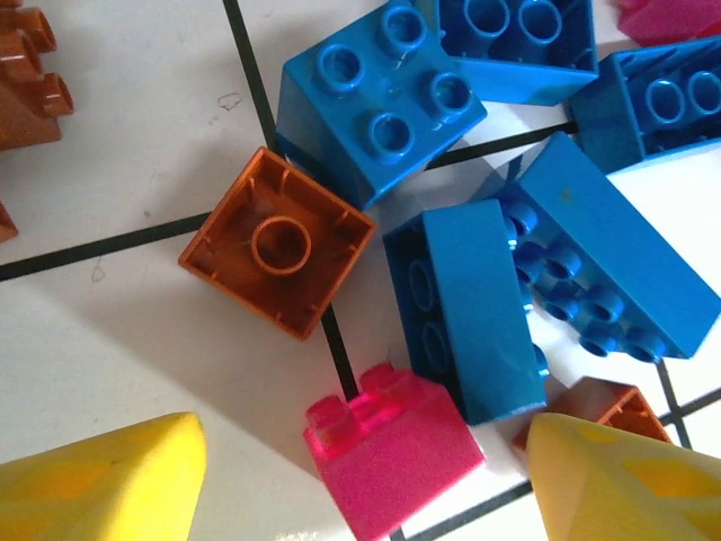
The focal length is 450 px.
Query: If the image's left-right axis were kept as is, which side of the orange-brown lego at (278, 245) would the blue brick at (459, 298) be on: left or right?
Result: right
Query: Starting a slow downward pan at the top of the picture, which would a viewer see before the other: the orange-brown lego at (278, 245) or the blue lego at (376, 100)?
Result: the blue lego
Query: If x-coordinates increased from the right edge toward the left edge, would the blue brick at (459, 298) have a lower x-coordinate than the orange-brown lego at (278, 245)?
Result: yes
